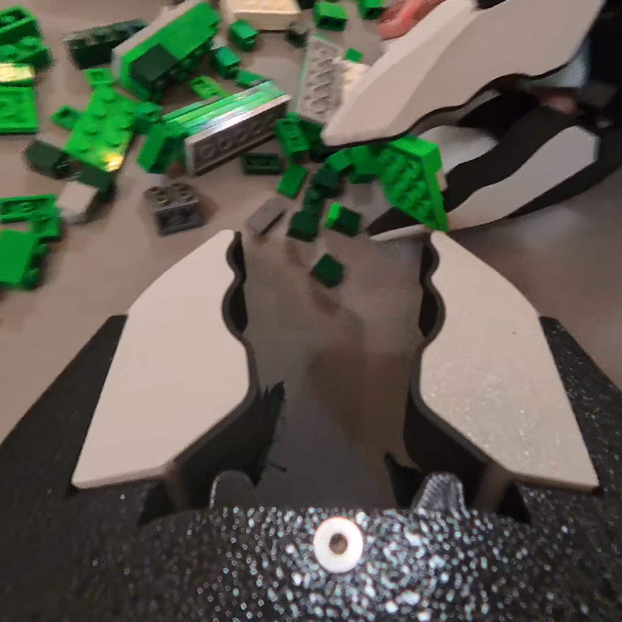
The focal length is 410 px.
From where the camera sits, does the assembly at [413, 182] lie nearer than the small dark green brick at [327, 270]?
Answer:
Yes
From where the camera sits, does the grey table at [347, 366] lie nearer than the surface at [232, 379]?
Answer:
No
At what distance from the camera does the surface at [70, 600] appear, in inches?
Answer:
~2.0 inches
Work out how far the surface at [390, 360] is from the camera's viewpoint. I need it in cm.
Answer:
~16.1 centimetres
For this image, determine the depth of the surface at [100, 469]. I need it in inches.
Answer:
~2.6 inches
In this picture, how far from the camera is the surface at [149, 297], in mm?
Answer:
~99 millimetres
